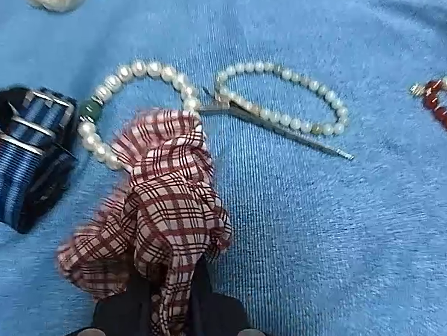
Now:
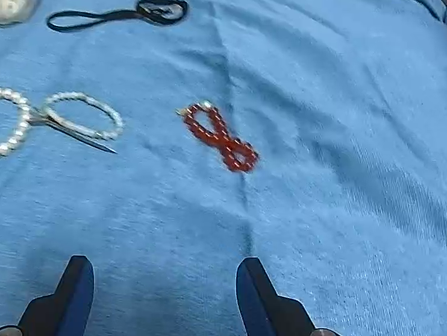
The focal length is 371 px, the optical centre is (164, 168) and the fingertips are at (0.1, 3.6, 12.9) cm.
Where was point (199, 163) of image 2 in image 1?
out of view
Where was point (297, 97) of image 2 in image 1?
out of view
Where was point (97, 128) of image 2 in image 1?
[310, 119]
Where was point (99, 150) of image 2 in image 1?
[323, 155]
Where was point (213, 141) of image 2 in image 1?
out of view
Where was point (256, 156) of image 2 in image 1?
out of view
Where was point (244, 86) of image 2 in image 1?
out of view
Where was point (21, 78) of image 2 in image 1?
[168, 45]
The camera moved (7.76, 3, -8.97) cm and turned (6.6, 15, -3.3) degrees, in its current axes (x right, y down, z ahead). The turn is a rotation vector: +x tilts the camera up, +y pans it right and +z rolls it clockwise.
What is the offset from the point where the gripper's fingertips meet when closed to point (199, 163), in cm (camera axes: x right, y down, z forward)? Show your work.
In image 1: out of view, so can't triangulate
Depth by eye: about 25.1 cm
Right of the camera = (x - centre x) * depth / focal length = (199 - 164) * 25.1 / 371 = 2.4 cm
Down from the camera = (y - centre y) * depth / focal length = (163 - 168) * 25.1 / 371 = -0.3 cm
From the fingertips = (right, down, depth) - fingertips = (2.4, -0.3, 25.1) - (0.1, 3.6, 12.9) = (2.3, -3.9, 12.2) cm
If I closed now, would that point be between the fingertips? no
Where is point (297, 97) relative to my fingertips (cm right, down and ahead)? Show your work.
In image 1: out of view, so can't triangulate
Depth by eye: about 26.7 cm
Right of the camera: about 10.2 cm
Down from the camera: about -5.5 cm
From the fingertips = (right, down, depth) - fingertips = (10.2, -5.5, 26.7) - (0.1, 3.6, 12.9) = (10.1, -9.1, 13.8) cm
If I closed now, would that point be between the fingertips? no
